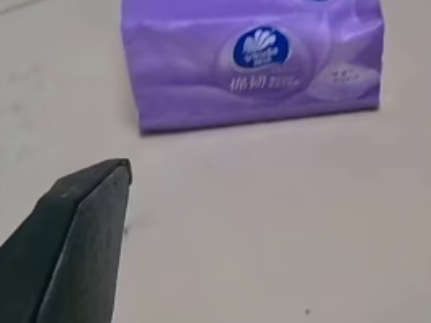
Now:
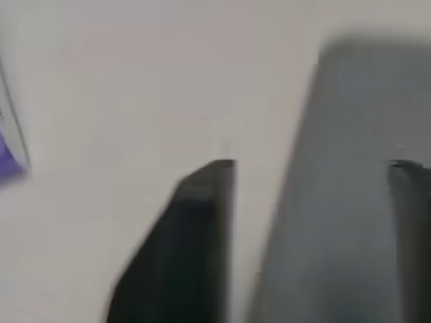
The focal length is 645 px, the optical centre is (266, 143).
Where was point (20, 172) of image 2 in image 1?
[374, 107]
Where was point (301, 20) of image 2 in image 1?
out of view
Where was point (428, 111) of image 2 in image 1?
out of view
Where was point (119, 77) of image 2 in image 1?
out of view
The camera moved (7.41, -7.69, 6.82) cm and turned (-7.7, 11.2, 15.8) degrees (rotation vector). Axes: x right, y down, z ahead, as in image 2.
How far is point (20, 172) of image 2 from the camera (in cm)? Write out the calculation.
Match in image 1: (374, 107)
Lens distortion: small
With the camera's turn undone = (374, 107) rotated by (7.7, -11.2, -15.8) degrees = (223, 10)
Parallax in x = 223 - 20 = 203 px
Pixels from centre = 223 - 266 = -43 px
Depth = (focal length * move right - pixels from centre * move ahead) / parallax = (645 * 7.41 - (-43) * 6.82) / 203 = (4779.45 - (-293.26)) / 203 = 5072.71 / 203 = 25.0 cm
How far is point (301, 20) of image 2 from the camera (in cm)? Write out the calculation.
Match in image 1: out of view, so can't triangulate
Estimated depth: about 28.7 cm
